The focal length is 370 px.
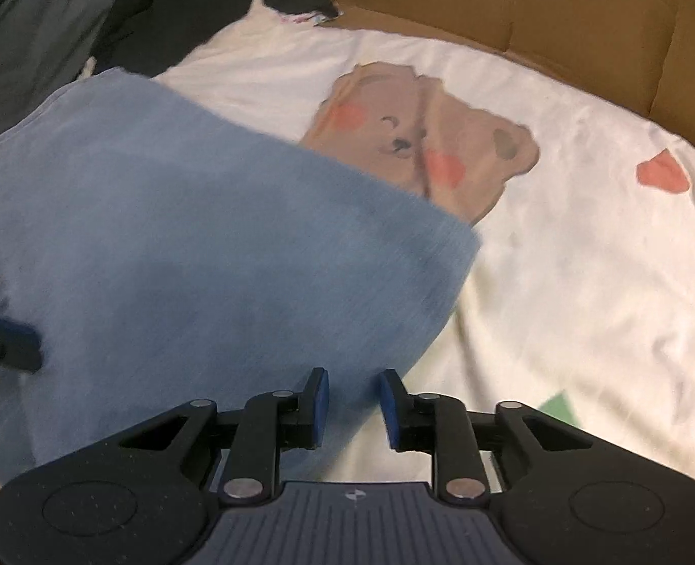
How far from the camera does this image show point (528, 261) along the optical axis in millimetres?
214

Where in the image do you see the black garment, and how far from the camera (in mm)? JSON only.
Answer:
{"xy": [199, 21], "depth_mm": 393}

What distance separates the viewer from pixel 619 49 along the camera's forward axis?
0.941 feet

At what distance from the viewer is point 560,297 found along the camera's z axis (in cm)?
19.9

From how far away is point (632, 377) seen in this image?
0.166 m

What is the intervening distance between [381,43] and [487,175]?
9.51 inches

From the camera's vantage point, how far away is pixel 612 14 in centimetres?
26.5

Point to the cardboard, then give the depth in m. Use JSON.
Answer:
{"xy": [539, 11], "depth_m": 0.336}

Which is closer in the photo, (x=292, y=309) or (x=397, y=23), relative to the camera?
(x=292, y=309)

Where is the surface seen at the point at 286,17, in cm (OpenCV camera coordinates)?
(-9.3, -39.1, 46.5)

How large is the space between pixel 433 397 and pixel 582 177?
245 mm

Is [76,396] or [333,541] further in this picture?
[76,396]

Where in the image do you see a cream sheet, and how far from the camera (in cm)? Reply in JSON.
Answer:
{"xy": [590, 270], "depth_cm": 20.6}

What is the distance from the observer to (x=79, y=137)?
29.3cm

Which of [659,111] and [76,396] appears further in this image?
[659,111]

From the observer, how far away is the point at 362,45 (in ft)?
1.240

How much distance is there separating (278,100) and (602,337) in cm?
32.6

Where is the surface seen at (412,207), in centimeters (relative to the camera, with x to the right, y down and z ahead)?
(3.6, -4.2, 20.9)

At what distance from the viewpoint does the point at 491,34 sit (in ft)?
1.356

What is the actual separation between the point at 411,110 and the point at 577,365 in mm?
237
